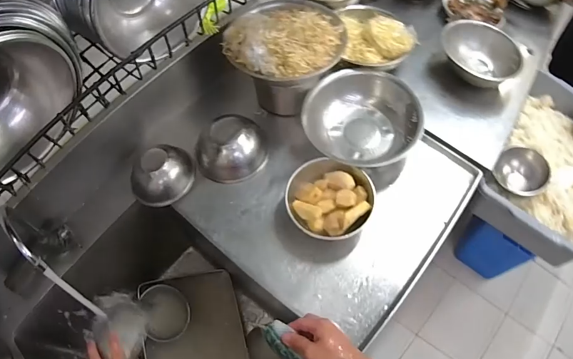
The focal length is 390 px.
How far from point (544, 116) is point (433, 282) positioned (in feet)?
2.774

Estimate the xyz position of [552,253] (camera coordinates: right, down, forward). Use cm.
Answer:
(70.0, 20.4, 82.8)

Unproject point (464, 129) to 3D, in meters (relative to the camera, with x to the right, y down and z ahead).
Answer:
(0.440, -0.121, 0.873)

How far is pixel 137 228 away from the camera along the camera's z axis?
933mm

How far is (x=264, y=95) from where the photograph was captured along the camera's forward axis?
920 millimetres

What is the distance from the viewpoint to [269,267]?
73.5 centimetres

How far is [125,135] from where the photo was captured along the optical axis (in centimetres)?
89.2

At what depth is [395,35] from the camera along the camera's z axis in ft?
2.784

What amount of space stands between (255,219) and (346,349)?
13.99 inches

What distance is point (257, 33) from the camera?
0.736 metres

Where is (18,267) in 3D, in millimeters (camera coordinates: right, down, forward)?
(-602, 202, 695)

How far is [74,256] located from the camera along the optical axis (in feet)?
2.443

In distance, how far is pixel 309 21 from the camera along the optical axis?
78.6 centimetres

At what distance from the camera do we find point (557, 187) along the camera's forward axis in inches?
36.45
